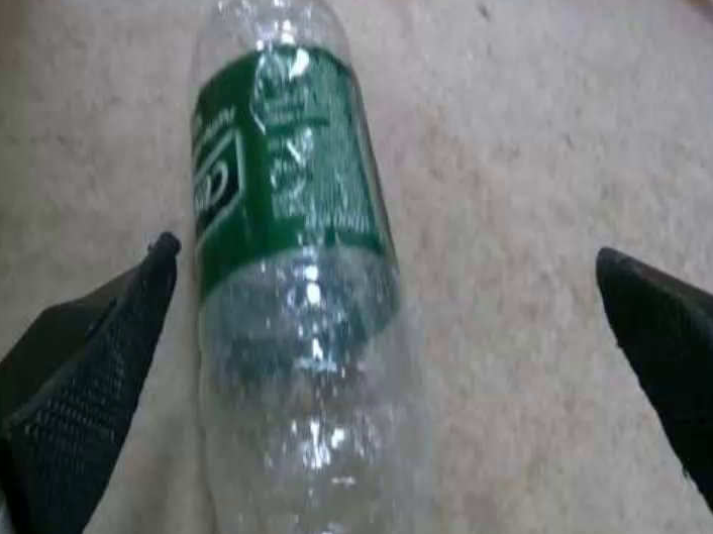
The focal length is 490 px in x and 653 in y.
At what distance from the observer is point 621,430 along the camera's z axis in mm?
202

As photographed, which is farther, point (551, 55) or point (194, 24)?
point (551, 55)

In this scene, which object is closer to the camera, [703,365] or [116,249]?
[703,365]

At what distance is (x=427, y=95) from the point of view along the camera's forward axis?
0.26 m

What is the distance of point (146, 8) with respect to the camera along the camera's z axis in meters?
0.22

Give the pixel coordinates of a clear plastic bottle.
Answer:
(296, 274)

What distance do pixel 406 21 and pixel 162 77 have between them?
0.14 meters

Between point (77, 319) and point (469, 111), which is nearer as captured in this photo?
point (77, 319)

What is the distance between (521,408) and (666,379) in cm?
9.7

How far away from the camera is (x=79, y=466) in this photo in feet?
0.27

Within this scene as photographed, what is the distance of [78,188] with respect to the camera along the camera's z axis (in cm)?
16.9

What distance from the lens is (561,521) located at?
0.17 metres

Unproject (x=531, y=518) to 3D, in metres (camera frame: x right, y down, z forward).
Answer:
(0.061, 0.066, 0.172)

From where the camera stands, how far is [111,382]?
91 mm

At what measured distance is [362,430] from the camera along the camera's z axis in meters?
0.13

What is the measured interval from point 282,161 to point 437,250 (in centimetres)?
9.2

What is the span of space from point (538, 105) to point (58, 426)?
280 millimetres

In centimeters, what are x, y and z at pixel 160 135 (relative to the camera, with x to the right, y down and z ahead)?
(-7.6, -3.8, 19.1)
